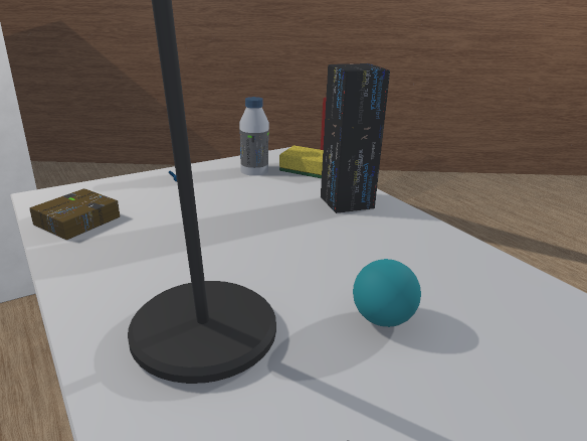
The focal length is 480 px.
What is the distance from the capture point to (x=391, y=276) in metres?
0.450

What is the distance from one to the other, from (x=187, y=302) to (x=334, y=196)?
0.313m

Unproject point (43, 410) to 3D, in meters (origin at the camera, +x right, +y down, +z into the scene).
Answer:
(-0.670, 0.508, 1.280)

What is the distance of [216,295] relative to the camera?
0.491 meters

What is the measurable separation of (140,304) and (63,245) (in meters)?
0.180

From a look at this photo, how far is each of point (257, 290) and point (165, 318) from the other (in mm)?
114

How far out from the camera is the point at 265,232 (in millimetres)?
658

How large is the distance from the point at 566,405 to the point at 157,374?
34.2 cm

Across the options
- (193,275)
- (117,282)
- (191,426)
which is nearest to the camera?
(191,426)

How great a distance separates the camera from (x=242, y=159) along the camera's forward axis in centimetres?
84.6

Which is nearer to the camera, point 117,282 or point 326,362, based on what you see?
point 326,362

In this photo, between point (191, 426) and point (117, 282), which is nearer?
point (191, 426)

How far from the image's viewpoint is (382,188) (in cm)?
275.8

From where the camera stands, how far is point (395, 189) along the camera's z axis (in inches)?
108.26

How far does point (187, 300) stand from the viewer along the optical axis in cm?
48.1

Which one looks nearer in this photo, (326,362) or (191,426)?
(191,426)

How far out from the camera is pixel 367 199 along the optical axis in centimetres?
72.6

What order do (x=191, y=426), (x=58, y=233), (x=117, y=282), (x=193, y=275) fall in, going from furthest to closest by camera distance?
(x=58, y=233) → (x=117, y=282) → (x=193, y=275) → (x=191, y=426)

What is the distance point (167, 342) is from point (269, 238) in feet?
0.811

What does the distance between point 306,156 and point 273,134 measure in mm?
2125

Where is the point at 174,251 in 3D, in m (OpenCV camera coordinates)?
(-0.151, 0.039, 0.604)

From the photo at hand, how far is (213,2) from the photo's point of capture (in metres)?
2.600

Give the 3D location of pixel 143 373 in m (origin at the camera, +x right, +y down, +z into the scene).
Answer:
(-0.131, 0.132, 0.416)
